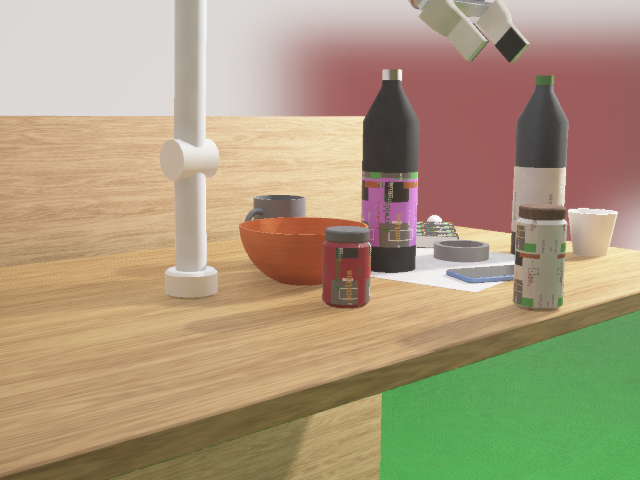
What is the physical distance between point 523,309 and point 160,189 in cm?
77.7

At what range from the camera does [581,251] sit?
149.2 centimetres

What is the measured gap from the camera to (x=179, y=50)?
1.08 m

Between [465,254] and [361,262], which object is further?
[465,254]

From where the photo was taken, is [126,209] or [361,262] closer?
[361,262]

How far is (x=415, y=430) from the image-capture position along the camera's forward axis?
9.389 ft

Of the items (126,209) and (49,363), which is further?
(126,209)

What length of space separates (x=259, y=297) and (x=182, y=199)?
16.6 cm

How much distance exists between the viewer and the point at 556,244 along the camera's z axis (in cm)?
105.6

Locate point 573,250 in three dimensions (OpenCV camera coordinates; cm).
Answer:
(45.2, 1.9, 151.1)

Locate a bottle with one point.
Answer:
(391, 177)

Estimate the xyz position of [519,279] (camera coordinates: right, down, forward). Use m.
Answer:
(0.254, 0.050, 1.078)

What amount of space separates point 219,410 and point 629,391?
2912 millimetres

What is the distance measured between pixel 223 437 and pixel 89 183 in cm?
88.2

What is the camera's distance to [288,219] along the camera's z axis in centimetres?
133.2

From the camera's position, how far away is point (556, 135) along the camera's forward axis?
143.4cm

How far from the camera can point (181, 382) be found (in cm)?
78.1

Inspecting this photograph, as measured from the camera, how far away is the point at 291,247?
1.16 m
